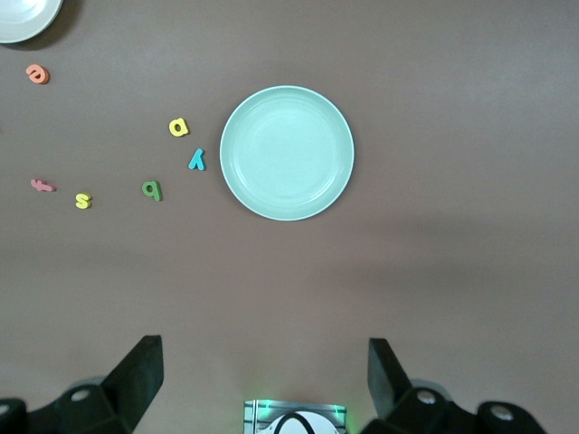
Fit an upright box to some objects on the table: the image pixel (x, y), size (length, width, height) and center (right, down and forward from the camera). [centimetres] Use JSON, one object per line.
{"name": "turquoise plate", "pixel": [287, 152], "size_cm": [19.6, 19.3, 1.8], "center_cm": [-0.4, -9.3, 53.5]}

